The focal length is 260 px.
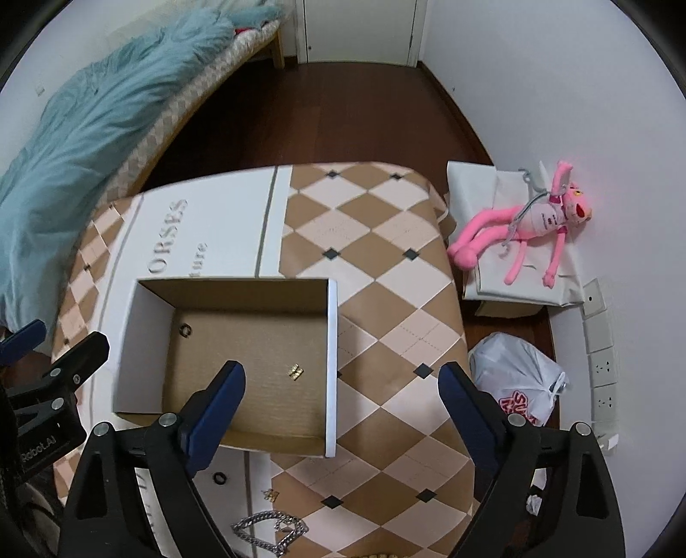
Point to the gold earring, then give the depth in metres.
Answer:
(295, 371), 0.220 metres

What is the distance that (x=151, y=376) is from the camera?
191 millimetres

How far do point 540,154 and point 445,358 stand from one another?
784mm

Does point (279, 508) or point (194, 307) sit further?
point (194, 307)

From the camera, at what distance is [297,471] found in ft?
0.612

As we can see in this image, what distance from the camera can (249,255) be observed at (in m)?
0.267

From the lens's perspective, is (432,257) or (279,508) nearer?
(279,508)

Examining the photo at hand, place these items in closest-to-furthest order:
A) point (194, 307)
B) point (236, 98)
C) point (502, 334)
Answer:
point (194, 307) < point (502, 334) < point (236, 98)

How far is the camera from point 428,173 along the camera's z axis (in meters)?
0.945

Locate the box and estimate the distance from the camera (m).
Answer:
(129, 339), 0.165 m

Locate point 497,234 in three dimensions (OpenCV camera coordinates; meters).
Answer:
(0.381, -0.141, 0.555)

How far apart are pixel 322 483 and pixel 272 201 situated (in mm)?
302

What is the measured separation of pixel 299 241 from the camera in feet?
0.897

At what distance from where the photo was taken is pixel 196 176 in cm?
93.6

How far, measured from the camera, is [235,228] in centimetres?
28.0

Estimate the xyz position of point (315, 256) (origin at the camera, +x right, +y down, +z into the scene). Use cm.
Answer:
(-2.5, -3.6, 26.6)

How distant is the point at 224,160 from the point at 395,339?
1.106 meters

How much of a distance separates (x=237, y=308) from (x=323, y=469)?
6.46 inches

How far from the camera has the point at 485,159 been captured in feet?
2.969
